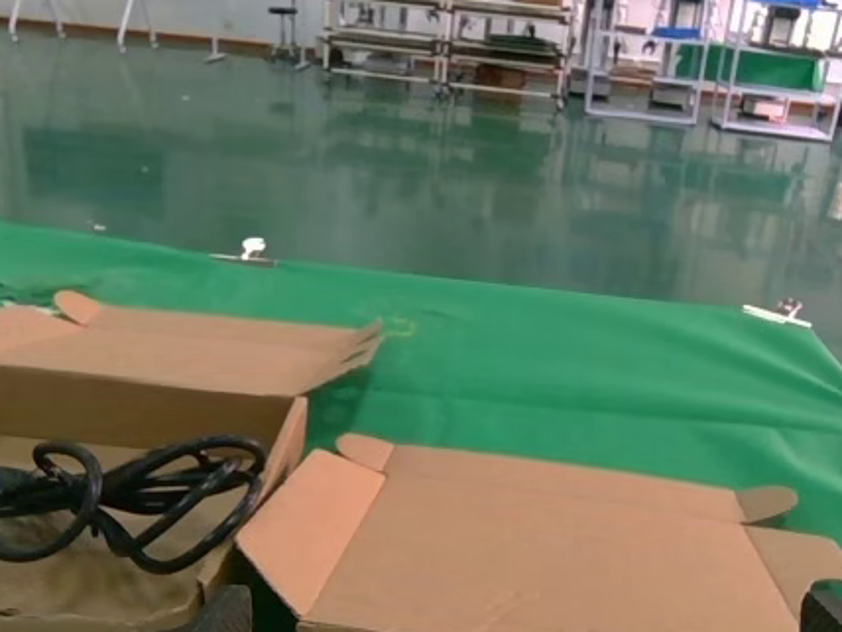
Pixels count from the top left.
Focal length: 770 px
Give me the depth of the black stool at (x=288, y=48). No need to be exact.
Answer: 6475 mm.
